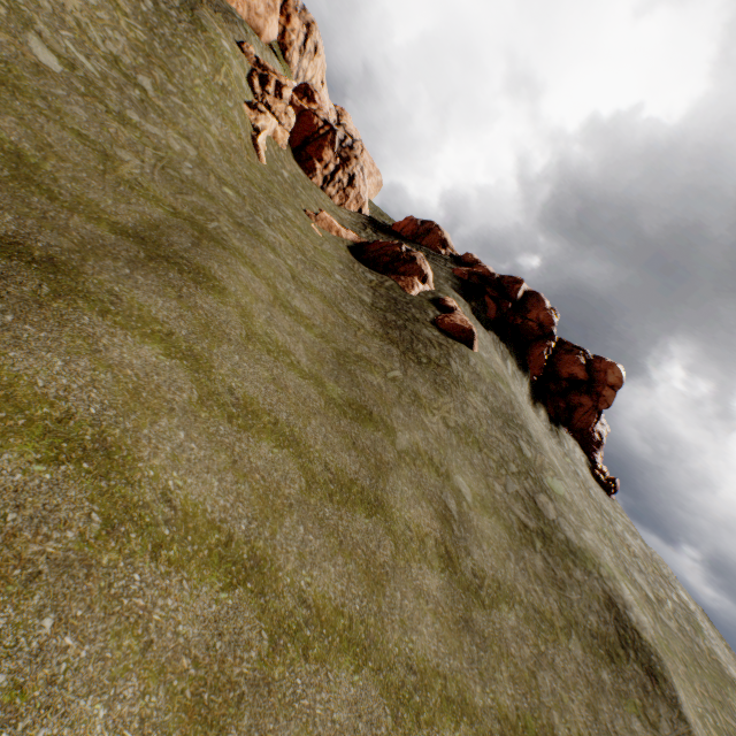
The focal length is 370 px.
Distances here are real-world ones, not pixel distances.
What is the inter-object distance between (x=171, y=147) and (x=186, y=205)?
421 cm

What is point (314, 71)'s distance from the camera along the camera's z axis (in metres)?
56.7

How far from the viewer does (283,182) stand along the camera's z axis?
997 inches

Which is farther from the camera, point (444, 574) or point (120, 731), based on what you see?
point (444, 574)

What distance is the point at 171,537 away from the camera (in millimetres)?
5270

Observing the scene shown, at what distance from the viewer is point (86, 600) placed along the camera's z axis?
4.08 m

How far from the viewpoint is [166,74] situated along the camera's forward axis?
59.0 ft

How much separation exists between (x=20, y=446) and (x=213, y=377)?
3779mm

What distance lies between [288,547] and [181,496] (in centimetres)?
231

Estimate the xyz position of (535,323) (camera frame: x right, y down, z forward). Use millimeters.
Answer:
(13598, -3598, 29906)

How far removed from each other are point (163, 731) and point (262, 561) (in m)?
2.39

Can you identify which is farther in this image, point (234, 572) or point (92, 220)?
point (92, 220)

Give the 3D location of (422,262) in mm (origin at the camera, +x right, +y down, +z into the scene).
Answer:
(3936, -7582, 26516)

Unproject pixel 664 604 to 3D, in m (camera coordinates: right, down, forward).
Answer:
(18.72, 14.94, 23.27)

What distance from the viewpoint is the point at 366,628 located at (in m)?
7.30

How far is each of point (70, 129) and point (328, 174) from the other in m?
26.2

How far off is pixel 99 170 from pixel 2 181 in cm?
327

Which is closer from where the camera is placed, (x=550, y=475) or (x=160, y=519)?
(x=160, y=519)

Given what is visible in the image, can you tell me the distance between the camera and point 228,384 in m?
8.35

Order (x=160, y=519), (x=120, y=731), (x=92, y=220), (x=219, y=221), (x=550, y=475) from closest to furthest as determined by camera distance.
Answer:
(x=120, y=731), (x=160, y=519), (x=92, y=220), (x=219, y=221), (x=550, y=475)

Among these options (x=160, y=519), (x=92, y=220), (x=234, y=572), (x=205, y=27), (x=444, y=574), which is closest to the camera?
(x=160, y=519)

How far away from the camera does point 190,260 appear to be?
1016cm

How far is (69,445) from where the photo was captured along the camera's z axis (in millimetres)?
4883
